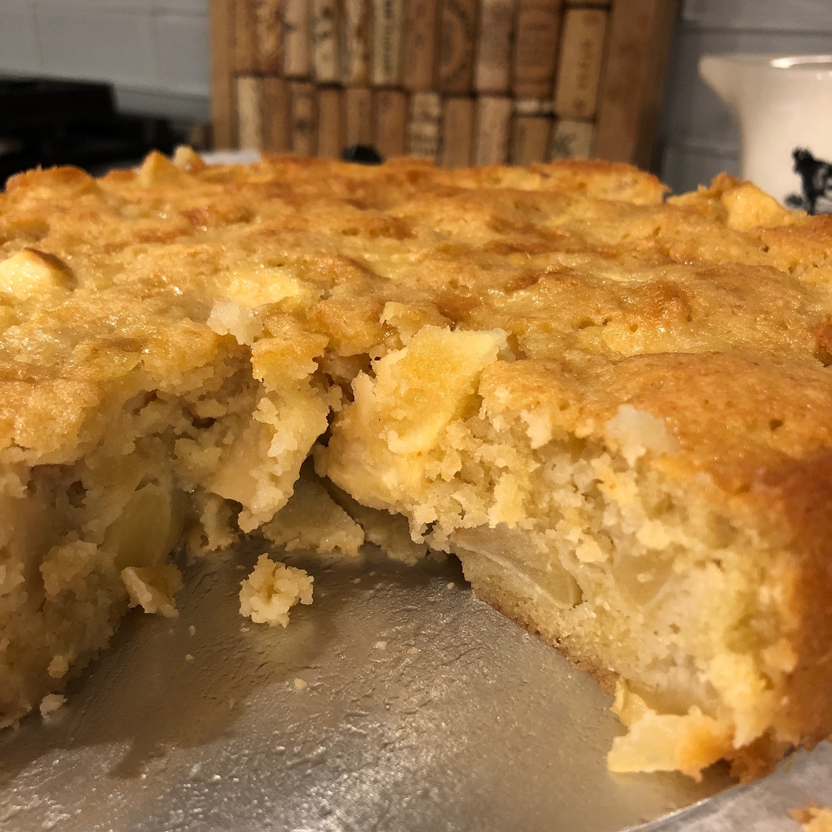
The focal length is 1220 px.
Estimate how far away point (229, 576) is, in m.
0.264
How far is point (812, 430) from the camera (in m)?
0.218
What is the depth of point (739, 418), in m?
0.219
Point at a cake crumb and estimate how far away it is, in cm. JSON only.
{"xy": [273, 592], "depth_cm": 25.6}
